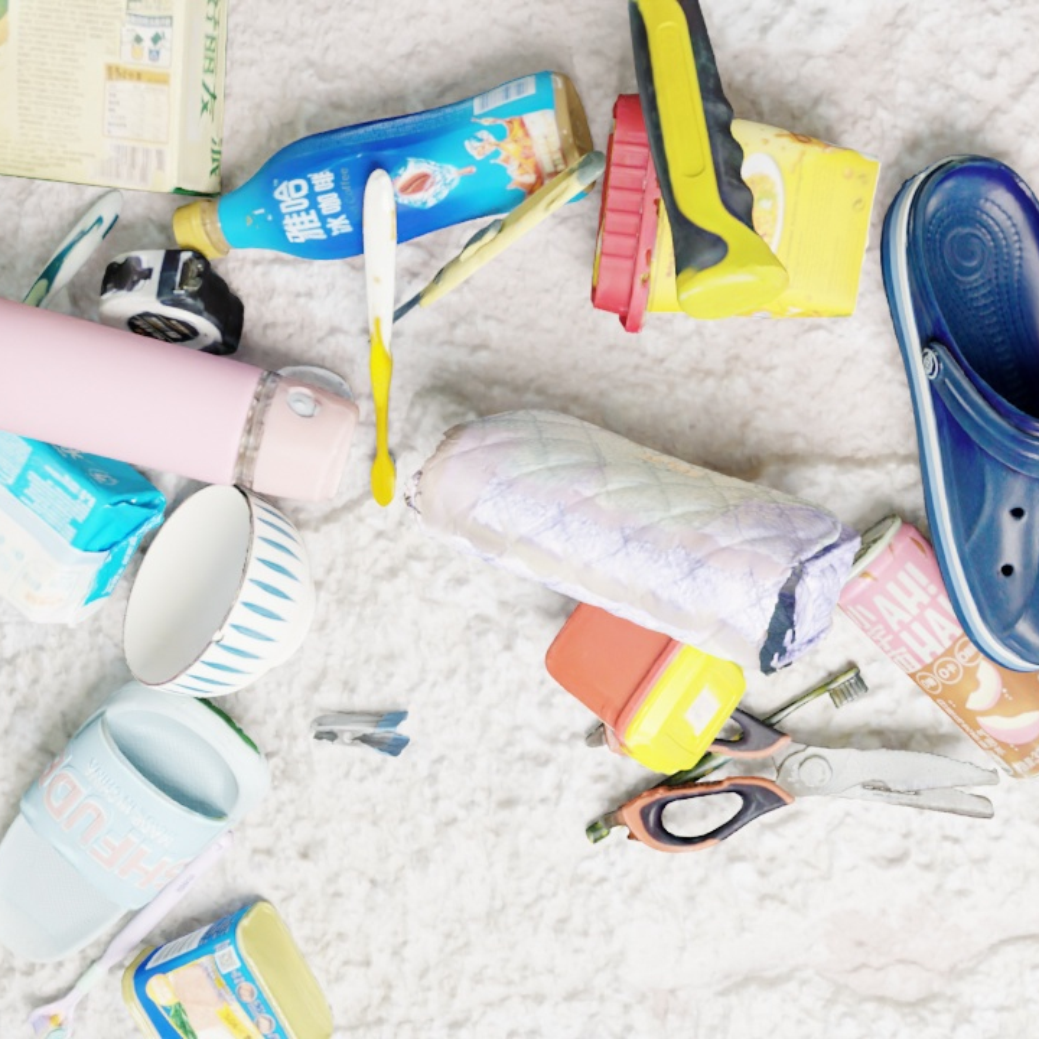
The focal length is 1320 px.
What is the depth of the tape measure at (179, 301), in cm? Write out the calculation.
Edges: (102, 277), (243, 313)
True size across the view ~ 7.8 cm
Size in pixels = sqrt((243 - 102)**2 + (313 - 277)**2) = 146 px
Depth = focal length * true size / size in pixels = 1320 * 7.8 / 146 = 70.5 cm
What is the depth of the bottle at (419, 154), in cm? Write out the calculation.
Edges: (176, 240), (587, 122)
True size across the view ~ 21.9 cm
Size in pixels = sqrt((587 - 176)**2 + (240 - 122)**2) = 428 px
Depth = focal length * true size / size in pixels = 1320 * 21.9 / 428 = 67.5 cm
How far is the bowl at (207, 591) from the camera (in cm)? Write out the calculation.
Edges: (215, 485), (215, 698)
True size across the view ~ 11.6 cm
Size in pixels = 698 - 485 = 213 px
Depth = focal length * true size / size in pixels = 1320 * 11.6 / 213 = 71.9 cm
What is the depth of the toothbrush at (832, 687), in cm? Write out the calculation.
Edges: (589, 839), (863, 675)
True size across the view ~ 17.9 cm
Size in pixels = sqrt((863 - 589)**2 + (839 - 675)**2) = 319 px
Depth = focal length * true size / size in pixels = 1320 * 17.9 / 319 = 74.1 cm
